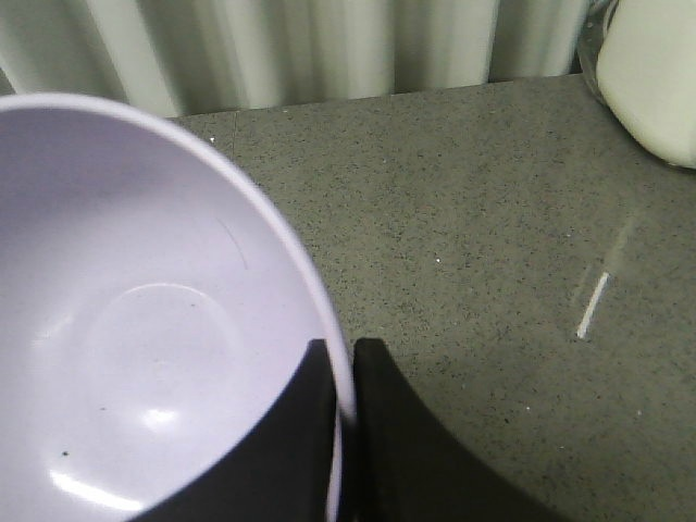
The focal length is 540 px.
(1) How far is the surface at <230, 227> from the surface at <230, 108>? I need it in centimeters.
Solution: approximately 56.4 centimeters
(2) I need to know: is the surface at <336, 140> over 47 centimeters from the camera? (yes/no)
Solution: yes
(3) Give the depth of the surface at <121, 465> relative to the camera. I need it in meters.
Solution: approximately 0.164 meters
